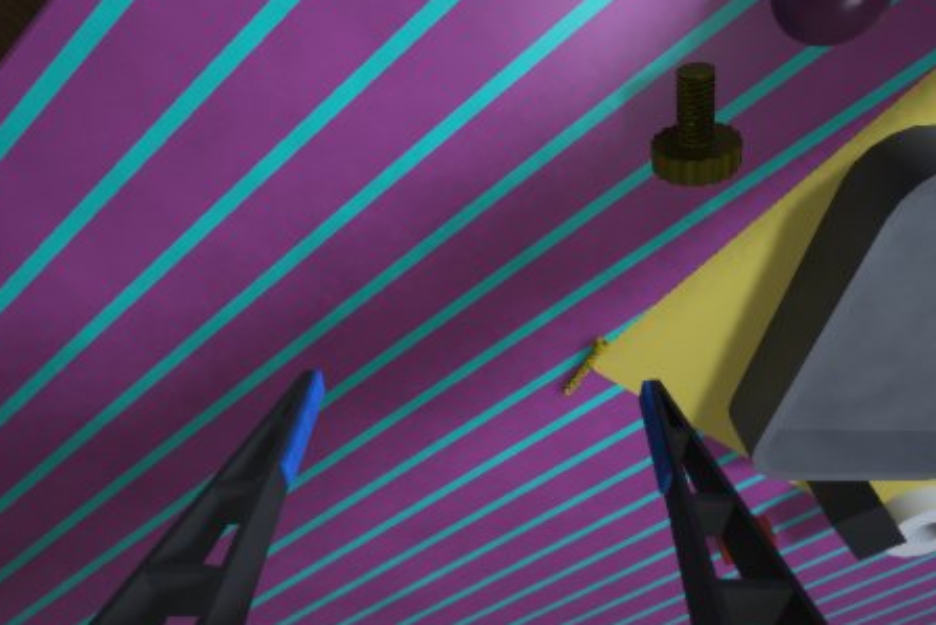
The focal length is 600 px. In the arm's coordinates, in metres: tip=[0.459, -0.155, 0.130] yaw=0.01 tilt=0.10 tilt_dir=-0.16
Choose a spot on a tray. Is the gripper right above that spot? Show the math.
Tray: at (914, 325)
Where the gripper would land: (461, 123)
Gap right in the picture ≈ 0.273 m
Gap up in the picture ≈ -0.134 m
Picture right, in the arm's axes = (cos(yaw), sin(yaw)) = (cos(0.01), sin(0.01)) = (1.000, 0.010)
Picture up, in the arm's axes = (-sin(yaw), cos(yaw)) = (-0.010, 1.000)
Move = gap right × picture right + gap up × picture up = 0.273 × (1.000, 0.010) + (-0.134) × (-0.010, 1.000) = (0.274, -0.131) m
New position = tip + move = (0.459, -0.155) + (0.274, -0.131) = (0.733, -0.286) m
Distance to move = √(0.274² + (-0.131)²) = 0.304 m
Lined up (within 0.02 m)? 0.304 ≥ 0.02, so no
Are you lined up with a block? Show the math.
Block: at (857, 517)
Where the gripper would land: (461, 123)
Gap right in the picture ≈ 0.271 m
Gap up in the picture ≈ -0.284 m
Picture right, in the arm's axes = (cos(yaw), sin(yaw)) = (cos(0.01), sin(0.01)) = (1.000, 0.010)
Picture up, in the arm's axes = (-sin(yaw), cos(yaw)) = (-0.010, 1.000)
Move = gap right × picture right + gap up × picture up = 0.271 × (1.000, 0.010) + (-0.284) × (-0.010, 1.000) = (0.274, -0.281) m
New position = tip + move = (0.459, -0.155) + (0.274, -0.281) = (0.733, -0.436) m
Distance to move = √(0.274² + (-0.281)²) = 0.392 m
Lined up (within 0.02 m)? 0.392 ≥ 0.02, so no
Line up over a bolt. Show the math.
Bolt: at (696, 134)
Where the gripper would land: (461, 123)
Gap right in the picture ≈ 0.098 m
Gap up in the picture ≈ 0.005 m
Picture right, in the arm's axes = (cos(yaw), sin(yaw)) = (cos(0.01), sin(0.01)) = (1.000, 0.010)
Picture up, in the arm's axes = (-sin(yaw), cos(yaw)) = (-0.010, 1.000)
Move = gap right × picture right + gap up × picture up = 0.098 × (1.000, 0.010) + 0.005 × (-0.010, 1.000) = (0.098, 0.006) m
New position = tip + move = (0.459, -0.155) + (0.098, 0.006) = (0.557, -0.149) m
Distance to move = √(0.098² + 0.006²) = 0.098 m
Lined up before moving (within 0.02 m)? 0.098 ≥ 0.02, so no
